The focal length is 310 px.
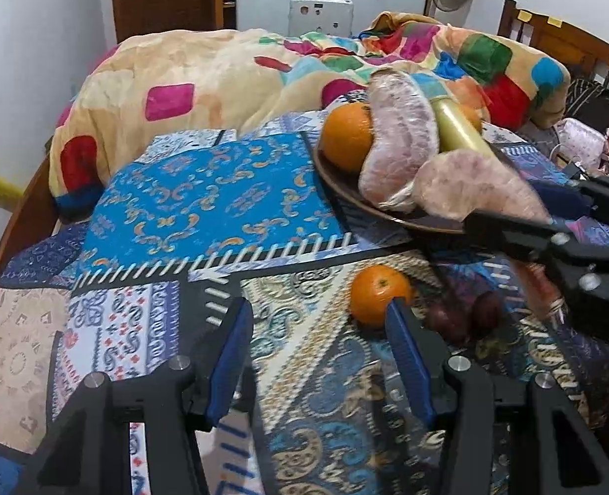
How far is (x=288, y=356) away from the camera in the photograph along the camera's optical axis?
0.485 ft

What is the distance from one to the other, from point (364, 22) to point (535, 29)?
3.793 ft

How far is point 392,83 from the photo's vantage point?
193 mm

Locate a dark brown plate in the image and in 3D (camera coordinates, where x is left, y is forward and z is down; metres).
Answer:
(369, 200), at (-0.042, 0.194, -0.031)

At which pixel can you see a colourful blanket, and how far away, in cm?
(231,86), 46.3 cm

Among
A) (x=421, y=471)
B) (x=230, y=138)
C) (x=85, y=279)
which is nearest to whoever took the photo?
(x=421, y=471)

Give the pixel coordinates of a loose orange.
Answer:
[379,296]

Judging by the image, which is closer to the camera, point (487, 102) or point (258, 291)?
point (258, 291)

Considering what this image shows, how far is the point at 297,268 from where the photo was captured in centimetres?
18.8

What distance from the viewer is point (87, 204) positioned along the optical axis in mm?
473

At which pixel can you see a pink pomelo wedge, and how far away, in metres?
(398,135), 0.189 metres

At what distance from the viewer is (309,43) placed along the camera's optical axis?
0.81 meters

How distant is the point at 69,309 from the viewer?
16.1 cm

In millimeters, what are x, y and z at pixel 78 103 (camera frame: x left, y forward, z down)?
(466, 439, -278)

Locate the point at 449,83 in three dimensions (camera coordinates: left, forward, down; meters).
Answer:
(-0.324, 0.557, -0.365)

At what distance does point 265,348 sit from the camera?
151 mm

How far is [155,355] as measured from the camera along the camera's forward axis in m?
0.14

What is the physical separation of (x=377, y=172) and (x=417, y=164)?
2.9cm

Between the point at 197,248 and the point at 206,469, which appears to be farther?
the point at 197,248

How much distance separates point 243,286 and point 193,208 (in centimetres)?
8.9

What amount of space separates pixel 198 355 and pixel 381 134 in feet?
0.57

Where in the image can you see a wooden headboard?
(582,51)

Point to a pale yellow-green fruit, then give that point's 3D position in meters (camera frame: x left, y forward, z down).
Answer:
(460,133), at (-0.117, 0.196, -0.085)
